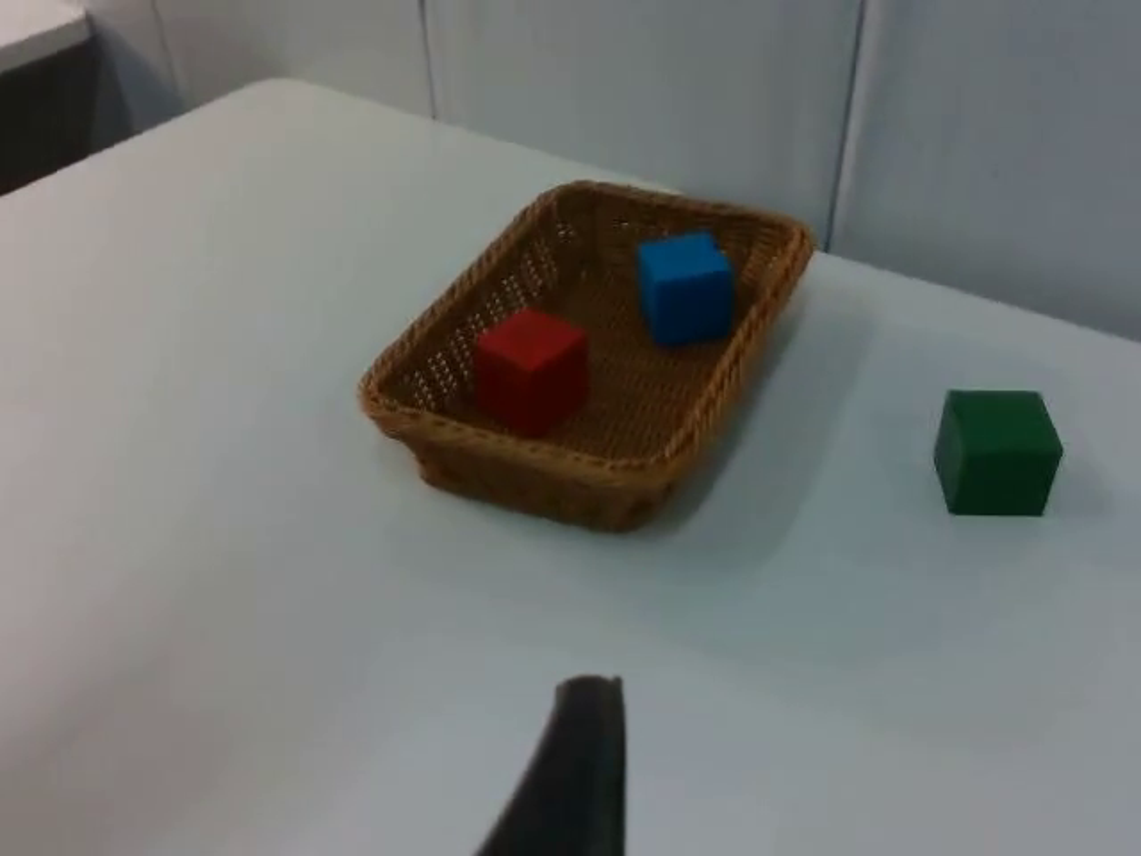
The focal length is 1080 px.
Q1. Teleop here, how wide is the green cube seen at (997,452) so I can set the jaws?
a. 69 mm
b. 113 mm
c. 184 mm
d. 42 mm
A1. a

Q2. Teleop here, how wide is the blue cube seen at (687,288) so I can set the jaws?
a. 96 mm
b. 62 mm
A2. b

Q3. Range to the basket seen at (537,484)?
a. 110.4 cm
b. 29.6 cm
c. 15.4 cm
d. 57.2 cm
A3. d

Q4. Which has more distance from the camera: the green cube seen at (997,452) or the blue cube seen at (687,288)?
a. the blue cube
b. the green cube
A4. a

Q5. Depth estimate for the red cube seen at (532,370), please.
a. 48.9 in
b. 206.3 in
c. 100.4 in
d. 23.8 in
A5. d

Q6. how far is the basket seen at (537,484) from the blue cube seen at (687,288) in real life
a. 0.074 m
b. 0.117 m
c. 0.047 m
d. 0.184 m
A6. d

